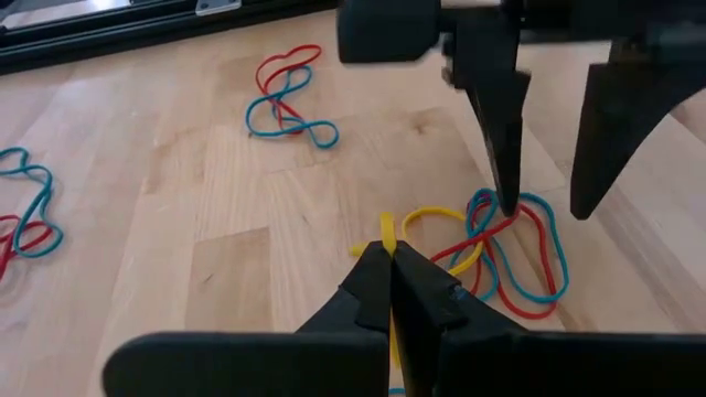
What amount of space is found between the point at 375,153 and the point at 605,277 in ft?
0.499

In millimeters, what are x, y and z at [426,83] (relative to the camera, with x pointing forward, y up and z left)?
(295, 98, -58)

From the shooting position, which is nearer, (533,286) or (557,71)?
(533,286)

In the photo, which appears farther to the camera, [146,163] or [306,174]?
[146,163]

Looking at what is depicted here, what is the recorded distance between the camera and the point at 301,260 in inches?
8.11

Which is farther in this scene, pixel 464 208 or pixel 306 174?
pixel 306 174

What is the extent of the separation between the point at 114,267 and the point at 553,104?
319 millimetres

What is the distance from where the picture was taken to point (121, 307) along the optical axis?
20.1cm

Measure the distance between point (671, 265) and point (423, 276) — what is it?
0.176 meters

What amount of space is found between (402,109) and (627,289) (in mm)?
183

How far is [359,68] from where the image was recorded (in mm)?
319

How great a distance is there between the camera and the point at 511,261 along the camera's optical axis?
0.625 ft

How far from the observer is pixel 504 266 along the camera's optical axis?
189 mm

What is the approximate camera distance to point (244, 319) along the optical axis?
18.8 cm

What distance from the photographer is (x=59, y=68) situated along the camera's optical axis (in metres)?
0.387

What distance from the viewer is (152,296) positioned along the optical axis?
203mm

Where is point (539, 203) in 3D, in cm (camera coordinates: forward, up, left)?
(21.1, -0.1, -10.9)
